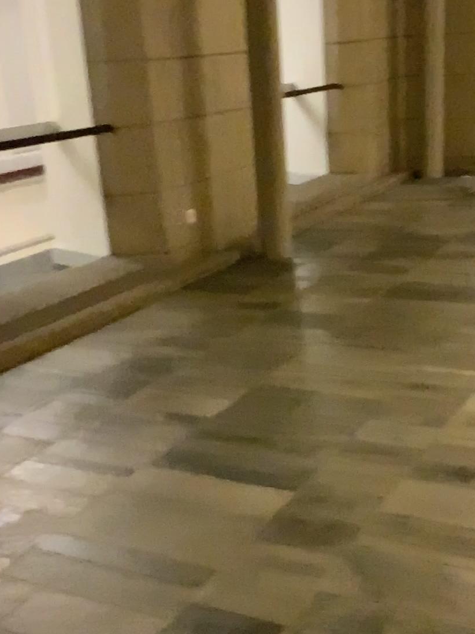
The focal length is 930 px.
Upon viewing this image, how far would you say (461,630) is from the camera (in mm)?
2262

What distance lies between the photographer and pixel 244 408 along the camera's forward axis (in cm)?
376

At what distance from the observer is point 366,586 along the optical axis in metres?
2.49

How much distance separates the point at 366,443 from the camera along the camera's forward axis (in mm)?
3360

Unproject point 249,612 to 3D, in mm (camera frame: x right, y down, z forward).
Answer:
(30, 783, 2418)

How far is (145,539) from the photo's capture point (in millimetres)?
2823

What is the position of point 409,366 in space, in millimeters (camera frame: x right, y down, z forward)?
(769, 218, 4097)

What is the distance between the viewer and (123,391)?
4038 mm

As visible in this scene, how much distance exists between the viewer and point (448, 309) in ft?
15.9

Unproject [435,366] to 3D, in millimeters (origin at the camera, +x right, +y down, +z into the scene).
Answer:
(883, 217, 4077)

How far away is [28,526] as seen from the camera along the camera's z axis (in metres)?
2.94

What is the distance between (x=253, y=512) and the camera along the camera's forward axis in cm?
293
